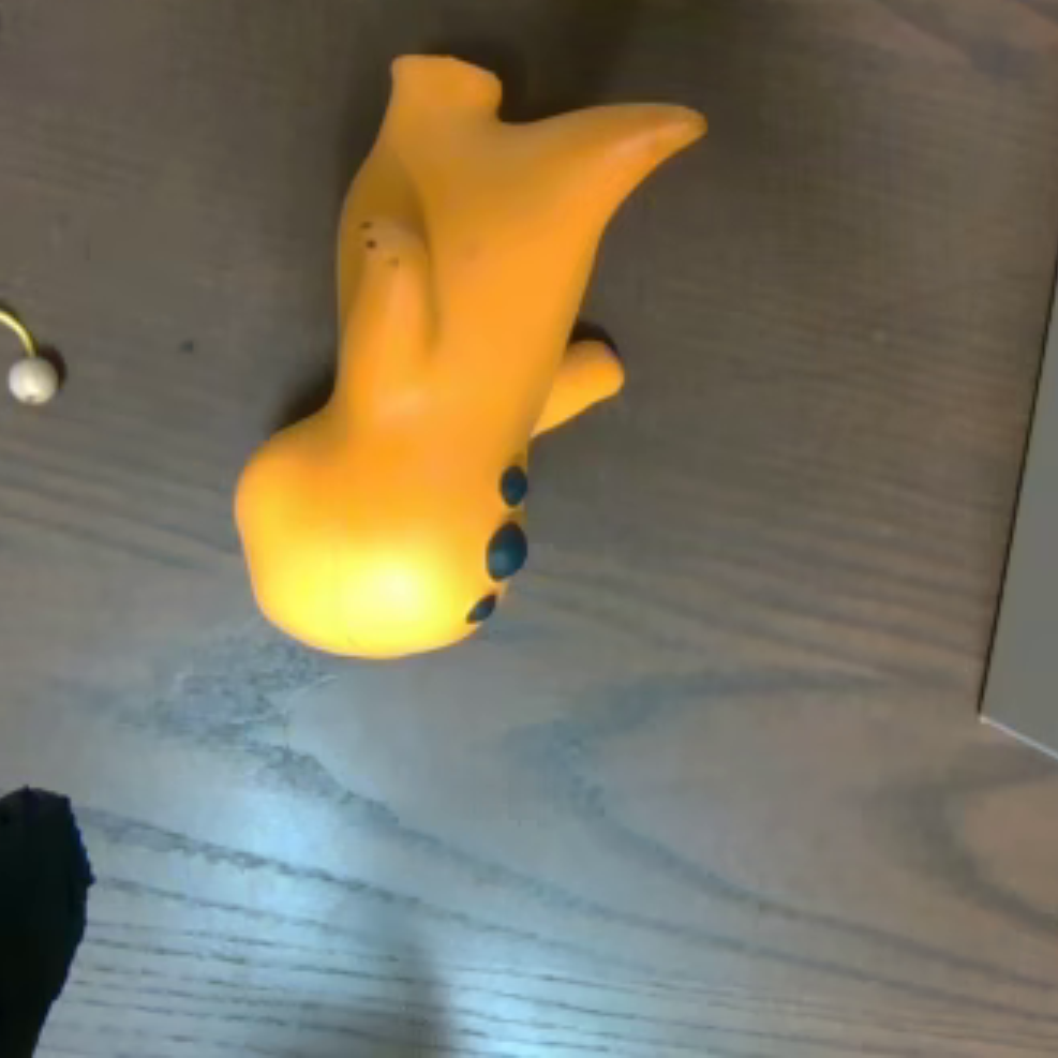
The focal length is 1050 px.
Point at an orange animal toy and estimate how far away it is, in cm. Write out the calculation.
Pixel: (384, 483)
Opposite edges: (349, 655), (546, 121)
Size in the image = √((546 − 349)² + (655 − 121)²) = 569 px
Physical size ≈ 12.9 cm
Distance from the camera = focal length × physical size / size in the image = 1050 × 12.9 / 569 = 23.8 cm
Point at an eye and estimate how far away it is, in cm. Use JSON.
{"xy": [506, 545], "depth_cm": 23.5}
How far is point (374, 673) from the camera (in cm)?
29.1
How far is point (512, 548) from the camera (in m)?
0.237
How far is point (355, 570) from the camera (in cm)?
22.9
